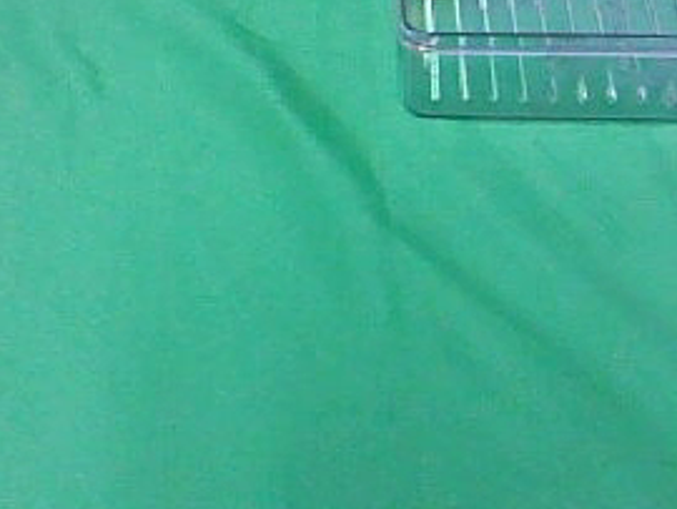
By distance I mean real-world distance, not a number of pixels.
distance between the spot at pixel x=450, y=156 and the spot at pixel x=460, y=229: 0.031 m
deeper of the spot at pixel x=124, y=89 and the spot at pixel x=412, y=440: The spot at pixel x=124, y=89
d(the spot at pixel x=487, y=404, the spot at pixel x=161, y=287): 0.111 m
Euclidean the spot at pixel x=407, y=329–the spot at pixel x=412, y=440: 0.037 m
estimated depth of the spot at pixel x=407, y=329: 0.408 m
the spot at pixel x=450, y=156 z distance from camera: 0.446 m
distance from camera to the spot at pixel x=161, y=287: 0.412 m
